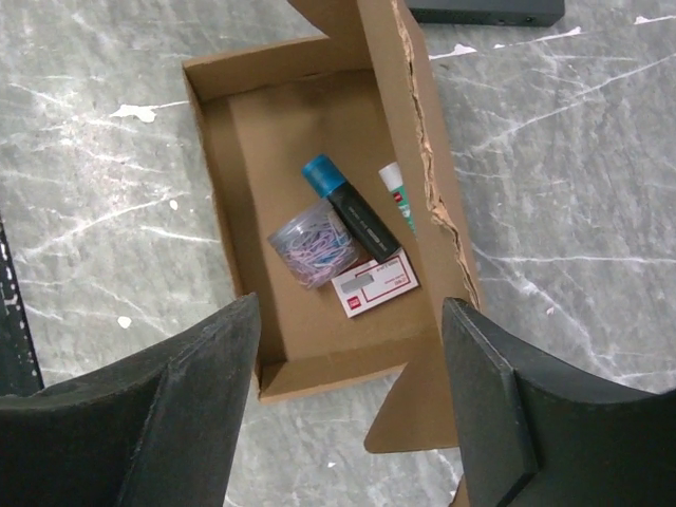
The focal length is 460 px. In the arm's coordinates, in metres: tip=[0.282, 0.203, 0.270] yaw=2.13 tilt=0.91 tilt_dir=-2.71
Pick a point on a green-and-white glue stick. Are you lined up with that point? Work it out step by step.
Green-and-white glue stick: at (389, 179)
Going straight down, the gripper lands at: (320, 281)
Offset right in the picture ≈ 0.062 m
Offset up in the picture ≈ 0.090 m
Picture right, in the arm's axes = (cos(yaw), sin(yaw)) = (cos(2.13), sin(2.13)) = (-0.531, 0.848)
Picture up, in the arm's axes = (-sin(yaw), cos(yaw)) = (-0.848, -0.531)
Move = offset right · picture right + offset up · picture up = 0.062 · (-0.531, 0.848) + 0.090 · (-0.848, -0.531) = (-0.109, 0.005) m
Target = tip + move = (0.282, 0.203) + (-0.109, 0.005) = (0.173, 0.208) m
Distance to move = √((-0.109)² + 0.005²) = 0.109 m
Lined up (within 0.02 m)? 0.109 ≥ 0.02, so no
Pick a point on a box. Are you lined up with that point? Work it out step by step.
Box: at (299, 99)
Going straight down, the gripper lands at: (320, 281)
Offset right in the picture ≈ -0.017 m
Offset up in the picture ≈ 0.159 m
Picture right, in the arm's axes = (cos(yaw), sin(yaw)) = (cos(2.13), sin(2.13)) = (-0.531, 0.848)
Picture up, in the arm's axes = (-sin(yaw), cos(yaw)) = (-0.848, -0.531)
Move = offset right · picture right + offset up · picture up = -0.017 · (-0.531, 0.848) + 0.159 · (-0.848, -0.531) = (-0.126, -0.099) m
Target = tip + move = (0.282, 0.203) + (-0.126, -0.099) = (0.156, 0.104) m
Distance to move = √((-0.126)² + (-0.099)²) = 0.160 m
Lined up (within 0.02 m)? 0.160 ≥ 0.02, so no
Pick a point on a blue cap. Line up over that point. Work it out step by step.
Blue cap: at (324, 176)
Going straight down, the gripper lands at: (320, 281)
Offset right in the picture ≈ 0.004 m
Offset up in the picture ≈ 0.088 m
Picture right, in the arm's axes = (cos(yaw), sin(yaw)) = (cos(2.13), sin(2.13)) = (-0.531, 0.848)
Picture up, in the arm's axes = (-sin(yaw), cos(yaw)) = (-0.848, -0.531)
Move = offset right · picture right + offset up · picture up = 0.004 · (-0.531, 0.848) + 0.088 · (-0.848, -0.531) = (-0.077, -0.043) m
Target = tip + move = (0.282, 0.203) + (-0.077, -0.043) = (0.205, 0.160) m
Distance to move = √((-0.077)² + (-0.043)²) = 0.088 m
Lined up to begin with (within 0.02 m)? 0.088 ≥ 0.02, so no
